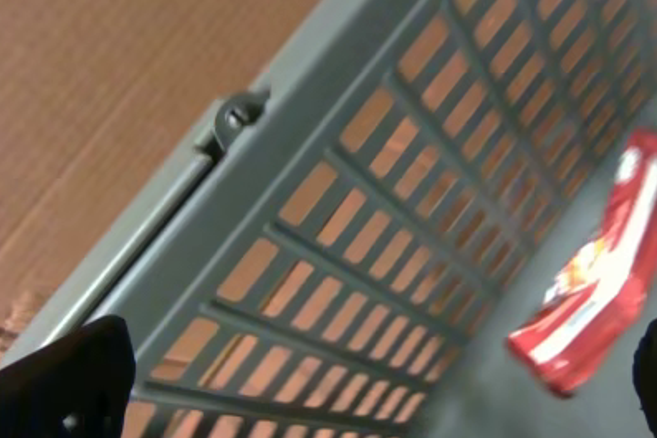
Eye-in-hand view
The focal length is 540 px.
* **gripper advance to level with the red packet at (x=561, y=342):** 162 mm.
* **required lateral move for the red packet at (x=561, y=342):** Right.
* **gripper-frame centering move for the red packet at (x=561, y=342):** Right 106 mm / down 160 mm.
